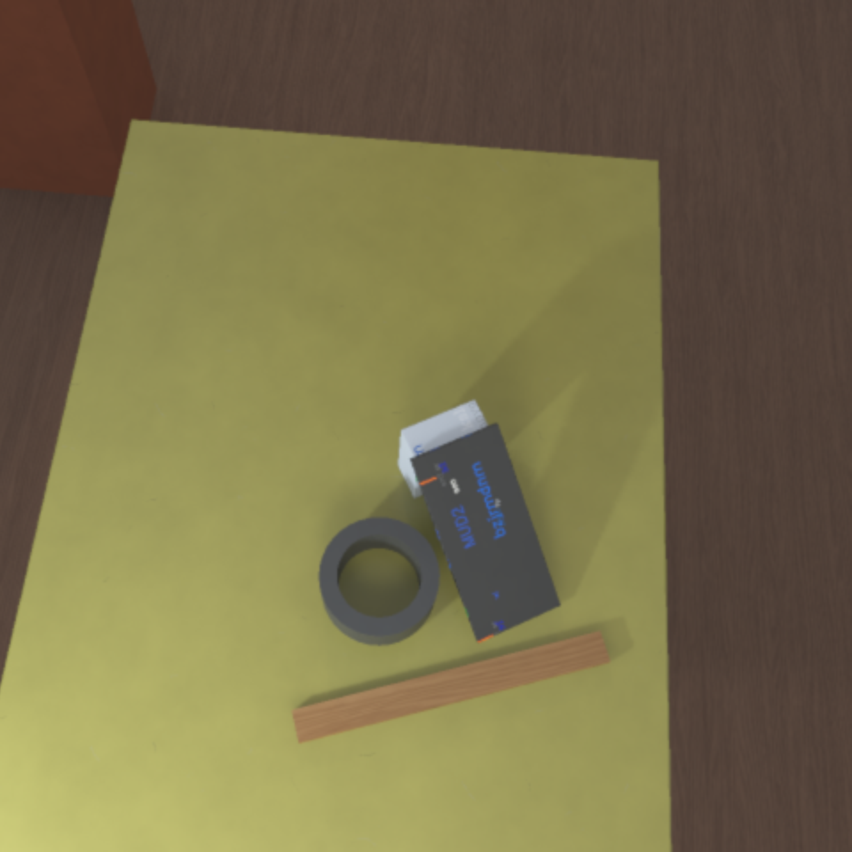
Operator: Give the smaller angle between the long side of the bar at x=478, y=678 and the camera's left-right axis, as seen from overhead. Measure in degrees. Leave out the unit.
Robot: 15
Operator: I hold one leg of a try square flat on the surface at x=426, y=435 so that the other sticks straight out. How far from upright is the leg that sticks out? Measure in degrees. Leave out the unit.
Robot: 0
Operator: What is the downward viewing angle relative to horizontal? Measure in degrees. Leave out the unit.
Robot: 67
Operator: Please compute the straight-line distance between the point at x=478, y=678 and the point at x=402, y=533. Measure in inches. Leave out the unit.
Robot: 5.8
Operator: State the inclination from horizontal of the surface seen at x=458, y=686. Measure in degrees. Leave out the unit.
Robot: 0
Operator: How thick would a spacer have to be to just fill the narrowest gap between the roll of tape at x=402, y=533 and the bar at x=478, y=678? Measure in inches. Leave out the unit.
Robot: 1.4
